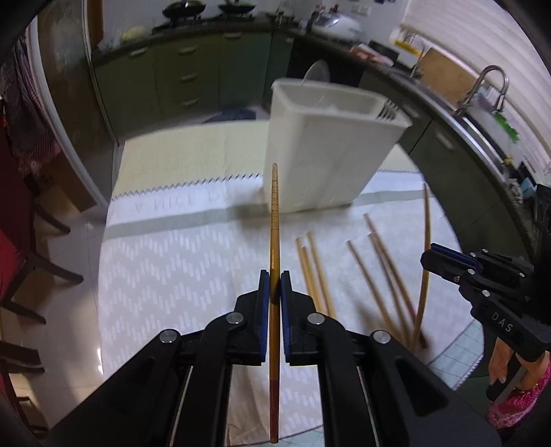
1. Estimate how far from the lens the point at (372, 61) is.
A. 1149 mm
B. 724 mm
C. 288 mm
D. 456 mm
B
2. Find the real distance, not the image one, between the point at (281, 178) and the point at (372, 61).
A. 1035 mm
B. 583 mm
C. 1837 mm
A
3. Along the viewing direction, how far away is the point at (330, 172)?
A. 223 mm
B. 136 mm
A
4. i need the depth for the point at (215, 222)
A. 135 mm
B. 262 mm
B
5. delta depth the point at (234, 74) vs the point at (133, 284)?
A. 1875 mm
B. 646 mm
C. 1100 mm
C
